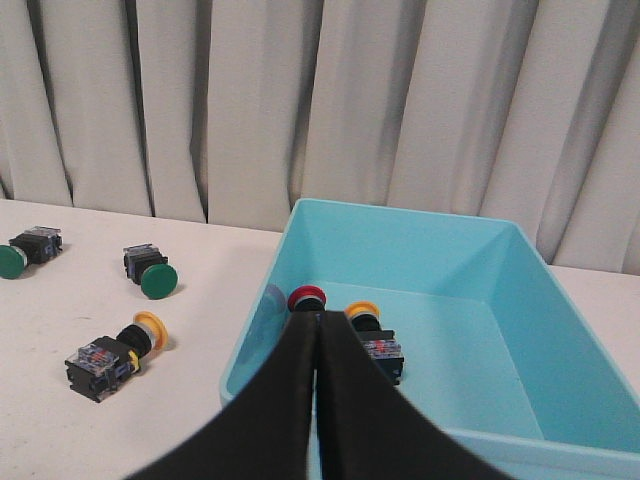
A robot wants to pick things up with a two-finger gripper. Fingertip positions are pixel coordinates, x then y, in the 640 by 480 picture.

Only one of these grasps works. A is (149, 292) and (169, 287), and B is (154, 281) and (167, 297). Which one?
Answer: B

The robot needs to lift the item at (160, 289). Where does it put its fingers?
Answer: [[124, 300], [190, 279]]

